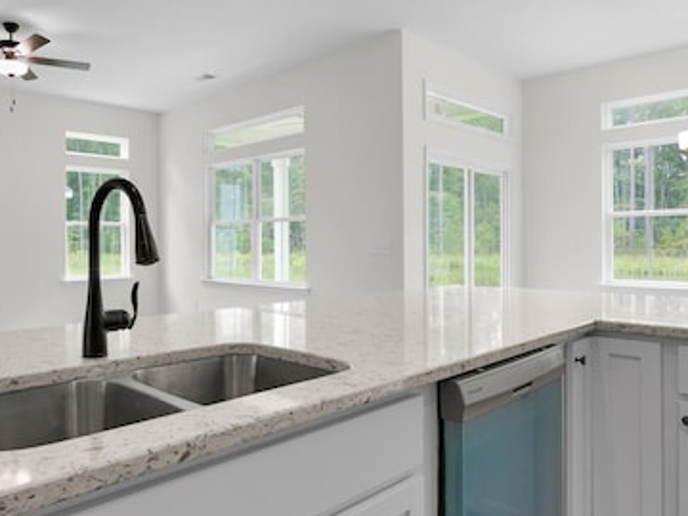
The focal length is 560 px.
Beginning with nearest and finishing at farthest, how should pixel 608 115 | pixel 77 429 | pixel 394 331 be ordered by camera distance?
pixel 77 429
pixel 394 331
pixel 608 115

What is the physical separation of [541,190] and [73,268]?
18.0 ft

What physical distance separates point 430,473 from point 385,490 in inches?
7.9

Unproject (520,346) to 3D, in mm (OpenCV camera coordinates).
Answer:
(437, 225, 1518)

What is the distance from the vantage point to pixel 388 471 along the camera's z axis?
1139mm

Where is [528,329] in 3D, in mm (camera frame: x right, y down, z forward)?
(521, 206, 1734)

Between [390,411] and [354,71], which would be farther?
[354,71]

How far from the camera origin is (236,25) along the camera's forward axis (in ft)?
14.8

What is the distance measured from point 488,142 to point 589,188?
1.12m

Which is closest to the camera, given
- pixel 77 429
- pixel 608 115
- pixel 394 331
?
pixel 77 429

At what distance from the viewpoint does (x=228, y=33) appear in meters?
4.65

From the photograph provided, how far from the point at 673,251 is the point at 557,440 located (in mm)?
4696

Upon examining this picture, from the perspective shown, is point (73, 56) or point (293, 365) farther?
point (73, 56)

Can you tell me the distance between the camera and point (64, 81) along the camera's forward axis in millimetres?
5601

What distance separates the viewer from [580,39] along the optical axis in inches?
207

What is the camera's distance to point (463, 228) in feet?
19.0

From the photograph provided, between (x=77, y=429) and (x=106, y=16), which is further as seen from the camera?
(x=106, y=16)

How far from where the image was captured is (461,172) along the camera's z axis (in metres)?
5.69

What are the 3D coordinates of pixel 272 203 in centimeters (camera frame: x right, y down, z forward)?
(-83, -61, 617)

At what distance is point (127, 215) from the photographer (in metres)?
7.00

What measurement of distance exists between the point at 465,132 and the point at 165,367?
487 cm

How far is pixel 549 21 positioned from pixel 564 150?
179cm

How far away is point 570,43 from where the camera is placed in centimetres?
535
